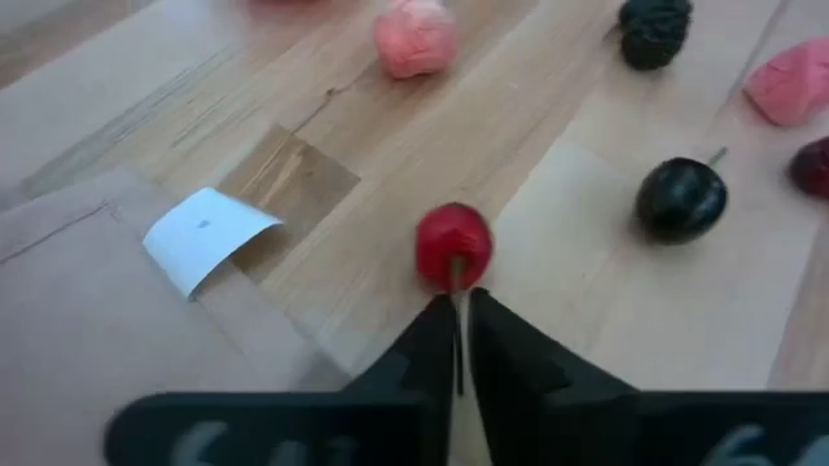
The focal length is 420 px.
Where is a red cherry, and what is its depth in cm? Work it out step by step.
Location: (454, 231)
Edges: (416, 247), (492, 247)
Span in pixels = 492 - 416 = 76 px
Real span: about 2.1 cm
Distance = focal length * real span / span in pixels = 420 * 2.1 / 76 = 11.6 cm
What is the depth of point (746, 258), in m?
0.139
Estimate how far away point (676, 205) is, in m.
0.122
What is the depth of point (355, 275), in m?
0.129
